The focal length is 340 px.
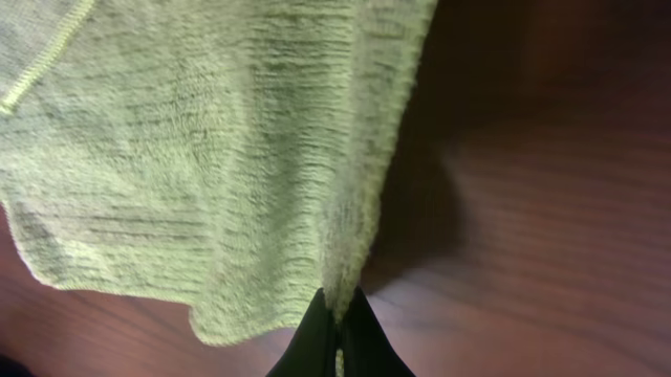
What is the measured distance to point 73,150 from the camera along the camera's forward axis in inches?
6.66

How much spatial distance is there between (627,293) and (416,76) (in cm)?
10.7

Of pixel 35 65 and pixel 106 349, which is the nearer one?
pixel 35 65

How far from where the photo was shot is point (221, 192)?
0.14 m

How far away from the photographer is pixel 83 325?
24.3cm

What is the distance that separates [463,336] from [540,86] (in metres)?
0.11

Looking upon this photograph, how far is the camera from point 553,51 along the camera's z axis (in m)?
0.10

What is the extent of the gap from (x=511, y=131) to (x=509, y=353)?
0.319 ft

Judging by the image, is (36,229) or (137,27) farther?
(36,229)

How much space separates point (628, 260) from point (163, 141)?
7.18 inches

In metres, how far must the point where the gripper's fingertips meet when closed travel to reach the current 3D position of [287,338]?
0.10

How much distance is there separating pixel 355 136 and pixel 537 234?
0.07 metres

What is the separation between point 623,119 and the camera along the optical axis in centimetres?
10.0

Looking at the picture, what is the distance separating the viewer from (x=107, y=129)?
0.16 metres

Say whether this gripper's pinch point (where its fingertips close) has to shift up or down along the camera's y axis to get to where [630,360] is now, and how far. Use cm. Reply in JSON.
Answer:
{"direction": "down", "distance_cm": 3.1}

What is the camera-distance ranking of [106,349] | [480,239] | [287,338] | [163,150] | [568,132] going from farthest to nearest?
1. [106,349]
2. [287,338]
3. [163,150]
4. [480,239]
5. [568,132]

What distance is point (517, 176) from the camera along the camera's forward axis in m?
0.12

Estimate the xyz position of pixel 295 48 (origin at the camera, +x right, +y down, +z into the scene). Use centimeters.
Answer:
(-1.3, -4.7, 11.5)

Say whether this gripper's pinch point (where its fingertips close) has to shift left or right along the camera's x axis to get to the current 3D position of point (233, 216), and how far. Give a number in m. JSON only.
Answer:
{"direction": "left", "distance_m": 0.043}

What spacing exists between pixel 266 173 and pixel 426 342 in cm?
10.5

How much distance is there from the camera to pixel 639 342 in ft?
0.41

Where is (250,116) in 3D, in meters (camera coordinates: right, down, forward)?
(-0.031, -0.026, 0.127)

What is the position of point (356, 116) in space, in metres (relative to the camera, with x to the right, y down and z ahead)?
(0.009, -0.025, 0.119)

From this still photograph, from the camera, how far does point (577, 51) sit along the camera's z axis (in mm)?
97

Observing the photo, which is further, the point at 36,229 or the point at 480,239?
the point at 36,229

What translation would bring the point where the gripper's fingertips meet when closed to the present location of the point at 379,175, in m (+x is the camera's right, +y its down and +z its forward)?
(0.017, -0.039, 0.029)

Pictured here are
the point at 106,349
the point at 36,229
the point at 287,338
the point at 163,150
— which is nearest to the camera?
the point at 163,150
